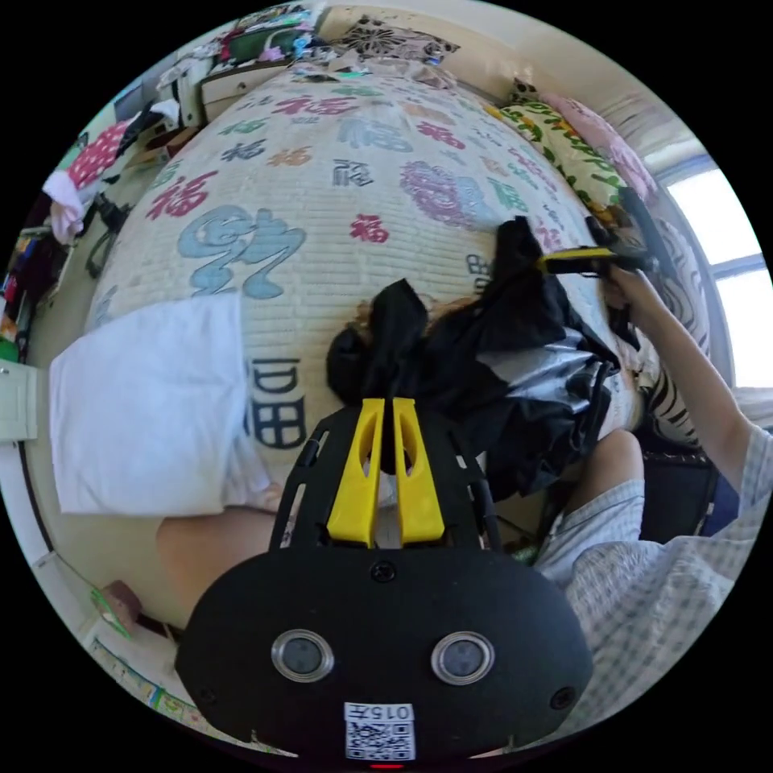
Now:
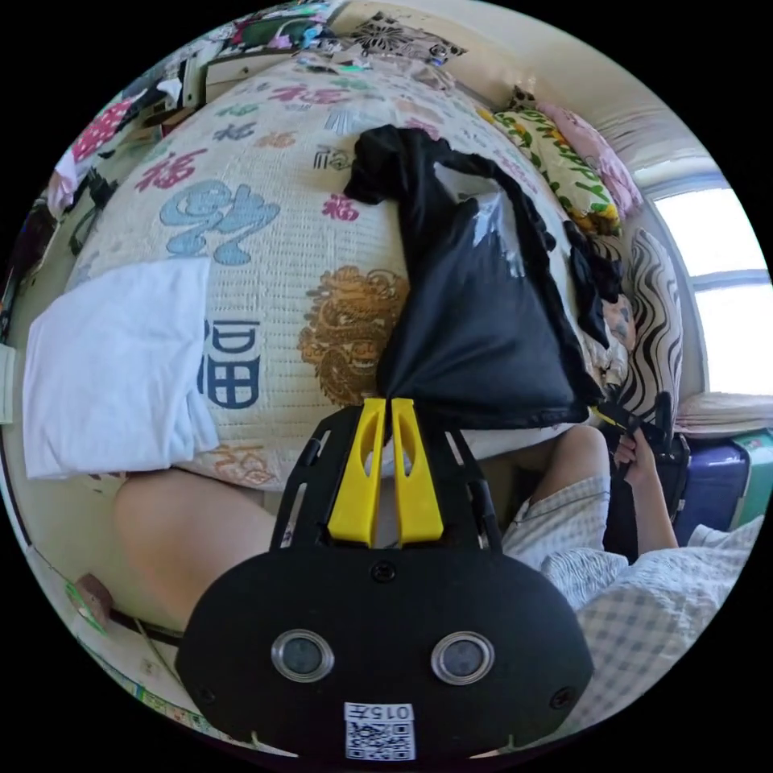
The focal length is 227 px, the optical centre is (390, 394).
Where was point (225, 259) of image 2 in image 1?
[256, 293]
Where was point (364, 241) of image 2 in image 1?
[398, 264]
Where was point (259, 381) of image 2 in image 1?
[306, 420]
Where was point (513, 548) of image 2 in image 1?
[547, 561]
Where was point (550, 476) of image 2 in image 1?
[584, 485]
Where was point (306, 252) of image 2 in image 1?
[340, 280]
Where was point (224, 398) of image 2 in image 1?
[272, 440]
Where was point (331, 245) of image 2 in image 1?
[364, 271]
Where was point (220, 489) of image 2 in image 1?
[269, 520]
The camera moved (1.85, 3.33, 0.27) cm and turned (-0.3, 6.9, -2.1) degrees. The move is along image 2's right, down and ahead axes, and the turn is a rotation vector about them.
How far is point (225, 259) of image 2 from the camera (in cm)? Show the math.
In image 1: (256, 293)
Lens distortion: too large to triangulate
Depth ~ 18.7 cm
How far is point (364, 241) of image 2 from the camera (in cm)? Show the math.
In image 1: (398, 264)
Lens distortion: too large to triangulate
Depth ~ 25.7 cm
